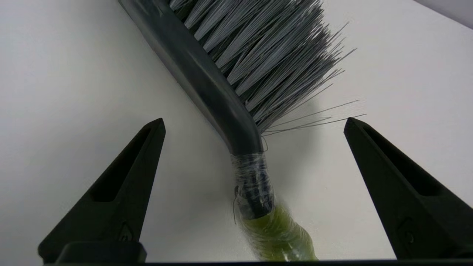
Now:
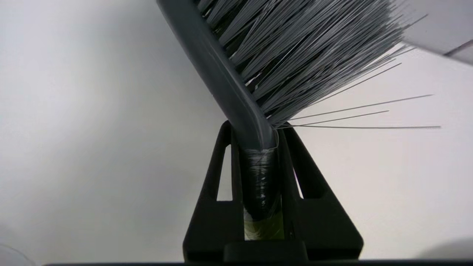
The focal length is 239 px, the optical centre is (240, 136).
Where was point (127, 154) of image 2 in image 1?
[99, 106]
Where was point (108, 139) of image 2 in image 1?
[75, 84]
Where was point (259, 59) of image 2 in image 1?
moved
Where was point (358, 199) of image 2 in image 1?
hidden
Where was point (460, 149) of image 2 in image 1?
out of view
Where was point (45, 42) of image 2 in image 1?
out of view
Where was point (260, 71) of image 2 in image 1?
moved
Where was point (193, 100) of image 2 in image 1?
hidden
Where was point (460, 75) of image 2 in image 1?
out of view
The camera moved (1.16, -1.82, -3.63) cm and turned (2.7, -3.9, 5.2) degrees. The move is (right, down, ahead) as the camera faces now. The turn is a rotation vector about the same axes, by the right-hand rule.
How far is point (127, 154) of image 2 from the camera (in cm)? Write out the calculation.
Same point in image 1: (99, 106)
Lens distortion: small
Corrected for the turn = (99, 106) rotated by (-2.7, 3.9, -5.2) degrees = (119, 130)
Parallax in y = 130 - 154 = -24 px
Pixels from centre = 130 - 136 = -6 px
Depth = (focal length × move down - pixels from centre × move ahead) / parallax = (239 × (-1.82) - (-6) × (-3.63)) / (-24) = (-434.98 - 21.78) / (-24) = -456.76 / (-24) = 19.0 cm
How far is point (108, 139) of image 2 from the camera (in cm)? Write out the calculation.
Same point in image 1: (75, 84)
Lens distortion: small
Corrected for the turn = (75, 84) rotated by (-2.7, 3.9, -5.2) degrees = (96, 111)
Parallax in y = 111 - 139 = -28 px
Pixels from centre = 111 - 136 = -25 px
Depth = (focal length × move down - pixels from centre × move ahead) / parallax = (239 × (-1.82) - (-25) × (-3.63)) / (-28) = (-434.98 - 90.75) / (-28) = -525.73 / (-28) = 18.8 cm
